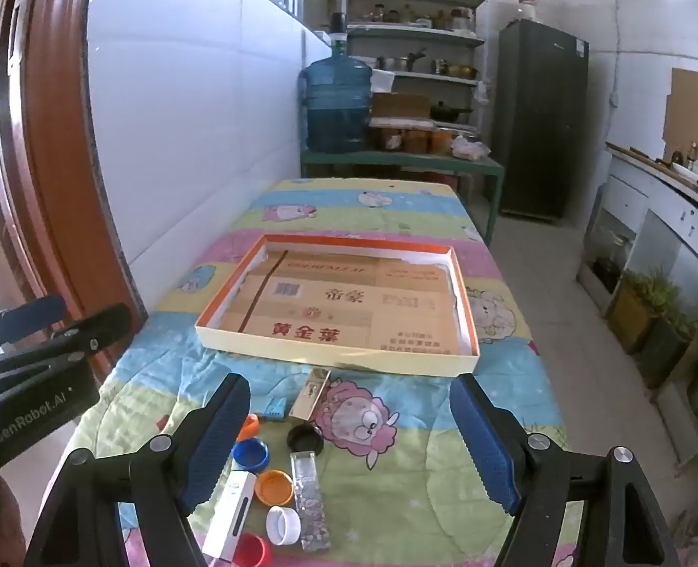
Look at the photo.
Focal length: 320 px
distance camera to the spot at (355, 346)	340 millimetres
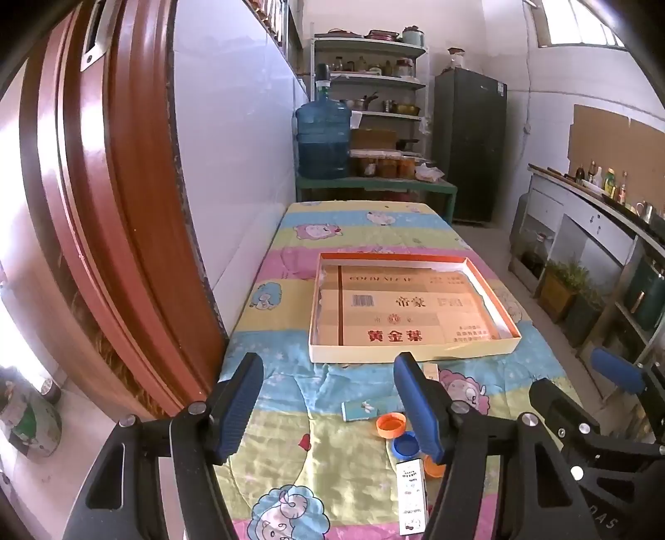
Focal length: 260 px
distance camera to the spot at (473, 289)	421 millimetres
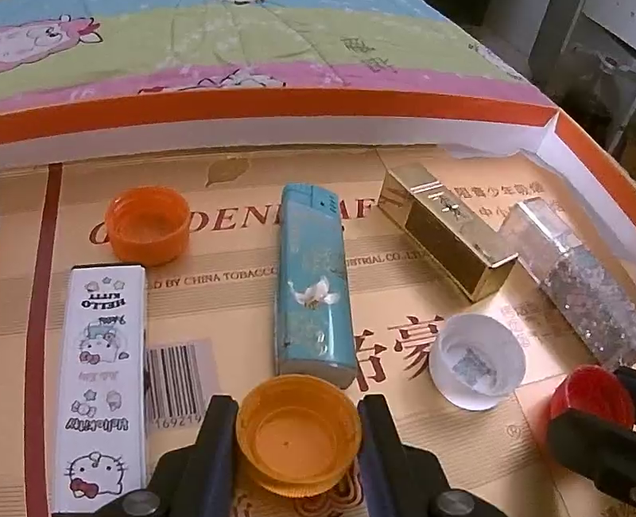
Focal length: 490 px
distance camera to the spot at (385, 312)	162 millimetres
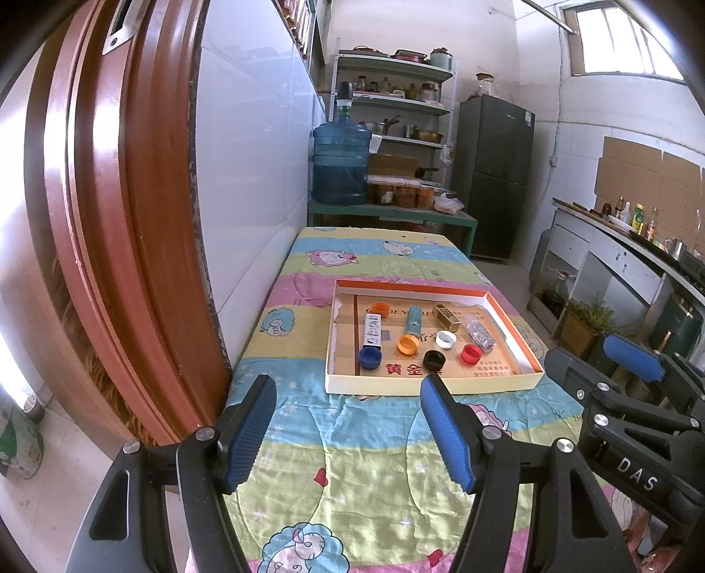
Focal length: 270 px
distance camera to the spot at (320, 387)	310 millimetres
